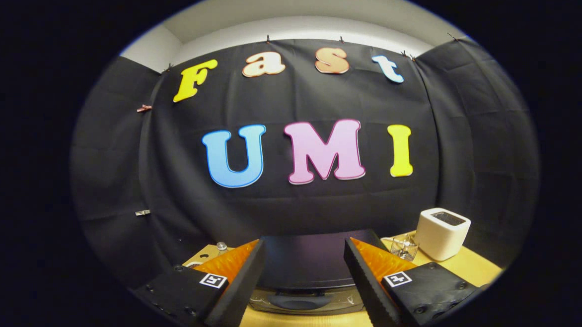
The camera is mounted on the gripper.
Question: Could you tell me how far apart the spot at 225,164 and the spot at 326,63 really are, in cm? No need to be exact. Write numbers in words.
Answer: Eighty centimetres.

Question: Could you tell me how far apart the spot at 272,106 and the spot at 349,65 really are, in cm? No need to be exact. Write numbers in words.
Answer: Fifty-two centimetres.

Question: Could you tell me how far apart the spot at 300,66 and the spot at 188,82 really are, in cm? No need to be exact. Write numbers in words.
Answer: Sixty-eight centimetres.

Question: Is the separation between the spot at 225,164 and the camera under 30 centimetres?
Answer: No.

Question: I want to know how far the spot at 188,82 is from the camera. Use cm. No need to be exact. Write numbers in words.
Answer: Seventy-four centimetres.

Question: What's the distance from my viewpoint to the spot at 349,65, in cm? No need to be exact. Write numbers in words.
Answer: Seventy-one centimetres.

